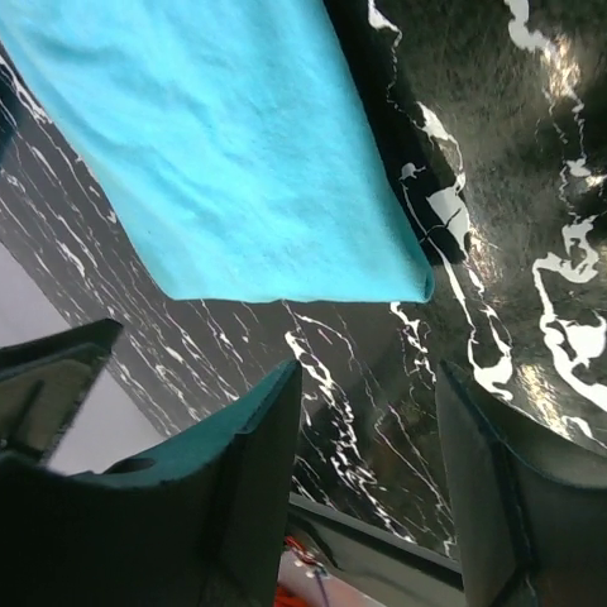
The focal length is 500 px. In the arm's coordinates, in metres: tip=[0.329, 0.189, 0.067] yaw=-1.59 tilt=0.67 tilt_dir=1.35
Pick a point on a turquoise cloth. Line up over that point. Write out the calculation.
Turquoise cloth: at (214, 119)
Where the gripper would land: (463, 278)
Error right in the picture ≈ -0.097 m
Error up in the picture ≈ 0.044 m
Picture right, in the arm's axes = (cos(yaw), sin(yaw)) = (cos(-1.59), sin(-1.59)) = (-0.019, -1.000)
Picture up, in the arm's axes = (-sin(yaw), cos(yaw)) = (1.000, -0.019)
Move = error right · picture right + error up · picture up = -0.097 · (-0.019, -1.000) + 0.044 · (1.000, -0.019) = (0.046, 0.096) m
New position = tip + move = (0.329, 0.189) + (0.046, 0.096) = (0.375, 0.285) m
Length of the move = √(0.046² + 0.096²) = 0.106 m
Lined up already (within 0.02 m)? 0.106 ≥ 0.02, so no
